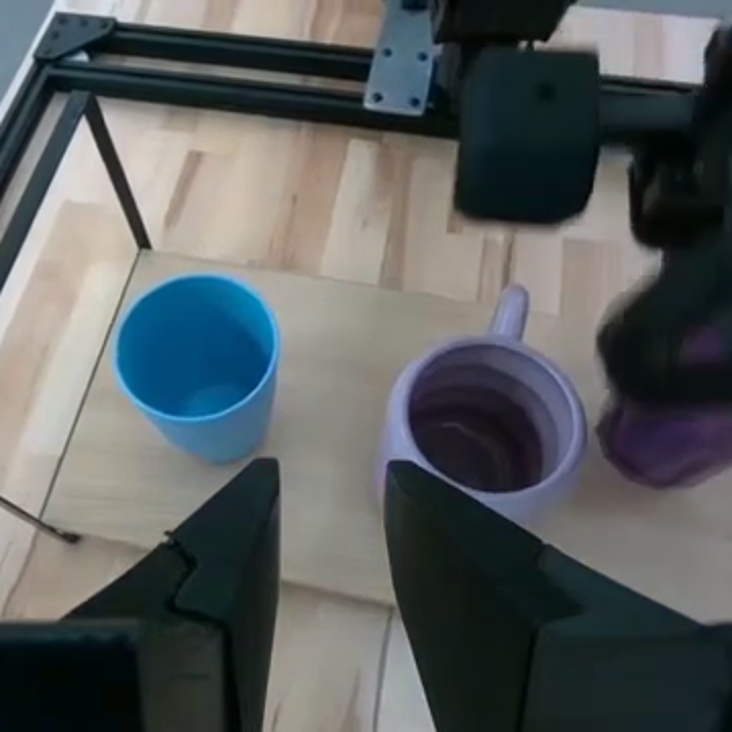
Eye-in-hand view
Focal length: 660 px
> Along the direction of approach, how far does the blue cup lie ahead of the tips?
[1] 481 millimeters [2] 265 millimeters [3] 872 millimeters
2
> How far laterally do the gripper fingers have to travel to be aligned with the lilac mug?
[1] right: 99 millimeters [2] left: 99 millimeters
1
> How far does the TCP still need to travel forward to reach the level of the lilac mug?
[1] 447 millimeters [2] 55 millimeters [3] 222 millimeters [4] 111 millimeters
3
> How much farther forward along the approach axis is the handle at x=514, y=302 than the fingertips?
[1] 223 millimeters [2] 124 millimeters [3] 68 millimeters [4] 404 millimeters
1
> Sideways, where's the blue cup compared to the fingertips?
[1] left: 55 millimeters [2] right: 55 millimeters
1
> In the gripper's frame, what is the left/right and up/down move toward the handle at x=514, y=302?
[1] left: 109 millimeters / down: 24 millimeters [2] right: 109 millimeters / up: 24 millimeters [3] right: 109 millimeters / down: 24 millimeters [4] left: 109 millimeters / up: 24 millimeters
3
